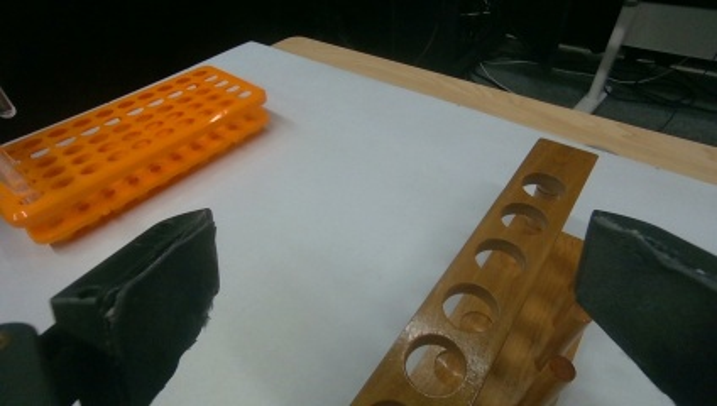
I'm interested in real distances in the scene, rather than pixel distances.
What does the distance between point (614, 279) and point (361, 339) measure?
7.24 inches

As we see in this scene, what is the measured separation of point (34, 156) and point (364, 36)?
1.460 metres

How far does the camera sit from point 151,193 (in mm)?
353

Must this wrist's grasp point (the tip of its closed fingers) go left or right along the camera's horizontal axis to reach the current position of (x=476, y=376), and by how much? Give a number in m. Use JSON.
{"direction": "right", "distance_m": 0.034}

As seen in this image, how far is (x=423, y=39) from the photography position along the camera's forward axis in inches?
59.64

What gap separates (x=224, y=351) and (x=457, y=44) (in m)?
1.659

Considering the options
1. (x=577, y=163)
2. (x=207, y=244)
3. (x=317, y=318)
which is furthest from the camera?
(x=317, y=318)

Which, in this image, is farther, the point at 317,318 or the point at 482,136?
the point at 482,136

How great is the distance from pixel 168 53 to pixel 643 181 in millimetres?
1208

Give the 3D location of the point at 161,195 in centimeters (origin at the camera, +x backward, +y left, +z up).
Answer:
(-35.1, 18.8, 0.7)

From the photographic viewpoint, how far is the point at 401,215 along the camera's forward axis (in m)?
0.309

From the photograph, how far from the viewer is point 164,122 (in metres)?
0.356

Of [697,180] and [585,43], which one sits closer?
[697,180]

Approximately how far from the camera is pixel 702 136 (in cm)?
133.2

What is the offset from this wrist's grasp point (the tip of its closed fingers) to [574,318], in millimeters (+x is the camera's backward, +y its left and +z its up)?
(-48, -86, -45)

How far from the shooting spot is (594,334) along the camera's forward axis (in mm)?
224

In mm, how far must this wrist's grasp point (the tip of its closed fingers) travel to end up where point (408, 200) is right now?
212

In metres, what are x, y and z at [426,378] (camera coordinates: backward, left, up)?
(-0.201, -0.038, -0.096)

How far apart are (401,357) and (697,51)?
5.601 ft

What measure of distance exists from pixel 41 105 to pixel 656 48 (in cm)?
192.5

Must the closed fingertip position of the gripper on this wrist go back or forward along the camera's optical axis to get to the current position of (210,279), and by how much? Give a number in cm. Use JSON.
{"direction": "back", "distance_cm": 3.0}

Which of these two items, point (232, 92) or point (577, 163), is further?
point (232, 92)

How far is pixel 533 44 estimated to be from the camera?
5.401ft

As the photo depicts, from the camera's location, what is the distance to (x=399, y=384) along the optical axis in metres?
0.132

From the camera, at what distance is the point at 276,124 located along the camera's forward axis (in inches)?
16.85

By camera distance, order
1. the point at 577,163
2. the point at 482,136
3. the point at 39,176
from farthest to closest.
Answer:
the point at 482,136 > the point at 39,176 > the point at 577,163

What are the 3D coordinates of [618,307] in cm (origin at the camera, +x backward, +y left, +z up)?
(-7.2, -5.2, -2.1)
